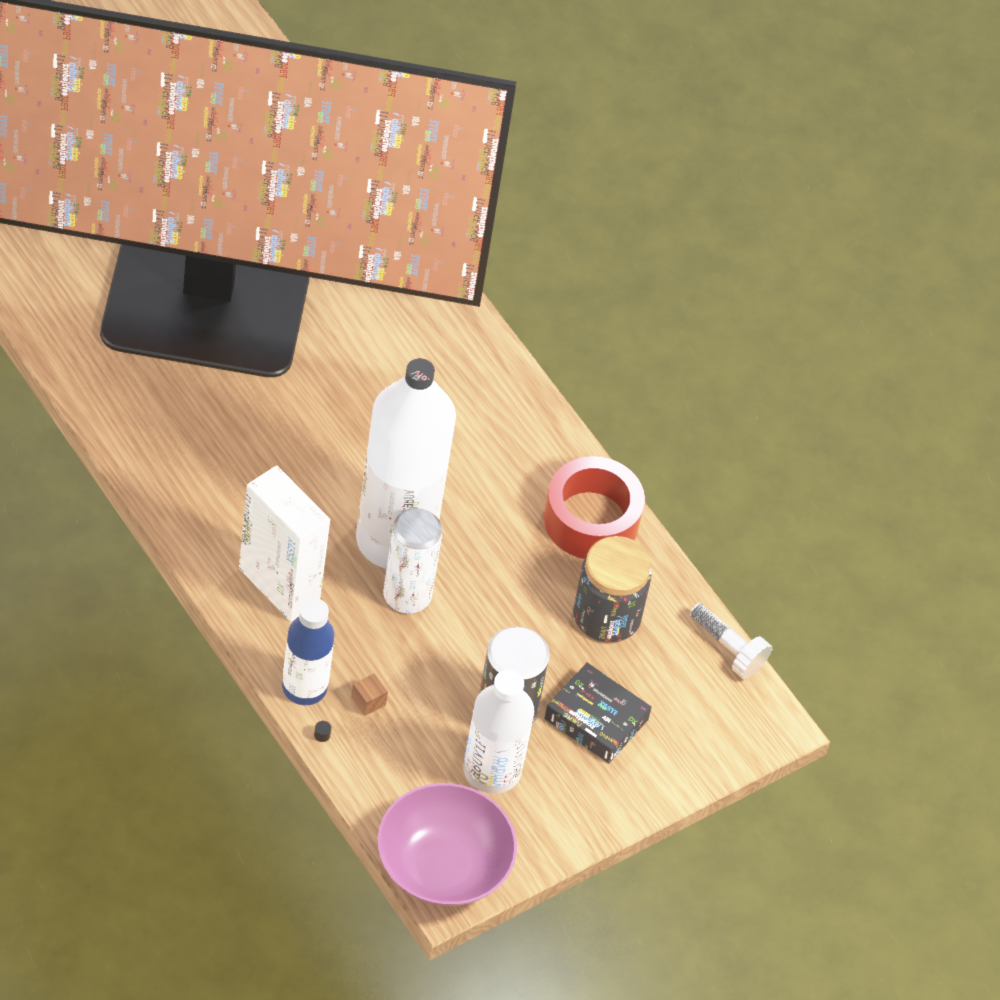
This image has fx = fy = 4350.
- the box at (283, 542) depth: 4.63 meters.
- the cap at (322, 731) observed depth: 4.63 meters.
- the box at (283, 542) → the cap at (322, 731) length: 0.21 meters.
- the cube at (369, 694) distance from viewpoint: 4.64 meters.
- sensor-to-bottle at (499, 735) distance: 4.53 meters.
